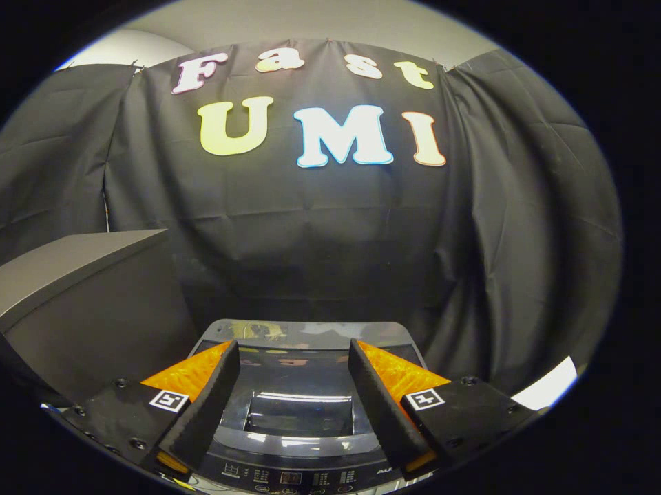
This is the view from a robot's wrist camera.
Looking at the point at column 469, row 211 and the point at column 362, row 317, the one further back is the point at column 362, row 317.
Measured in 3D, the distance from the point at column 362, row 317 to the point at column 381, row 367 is 87.6 centimetres.
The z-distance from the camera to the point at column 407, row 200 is 84.6 centimetres.
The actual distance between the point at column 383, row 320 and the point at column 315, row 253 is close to 46.7 centimetres.
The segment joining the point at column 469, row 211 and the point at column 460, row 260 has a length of 24.2 centimetres.
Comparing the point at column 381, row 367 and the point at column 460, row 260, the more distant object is the point at column 460, row 260.
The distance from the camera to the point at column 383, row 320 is 95.2 centimetres.
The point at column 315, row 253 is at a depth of 86.1 centimetres.
